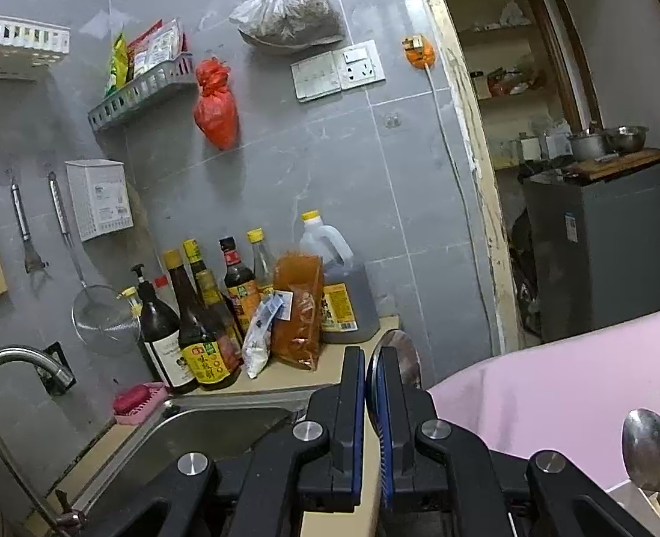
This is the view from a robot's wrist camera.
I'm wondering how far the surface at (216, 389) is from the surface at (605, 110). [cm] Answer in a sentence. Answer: The 3D distance between the surface at (605, 110) and the surface at (216, 389) comes to 191.0 centimetres.
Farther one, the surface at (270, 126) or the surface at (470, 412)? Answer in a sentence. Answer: Between the surface at (470, 412) and the surface at (270, 126), the one that lies farther from the camera is the surface at (270, 126).
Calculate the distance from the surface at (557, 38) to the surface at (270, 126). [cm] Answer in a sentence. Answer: As the crow flies, the surface at (557, 38) to the surface at (270, 126) is 173.3 centimetres.
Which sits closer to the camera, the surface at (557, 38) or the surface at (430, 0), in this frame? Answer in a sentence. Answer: Out of the surface at (557, 38) and the surface at (430, 0), closest to the camera is the surface at (430, 0).
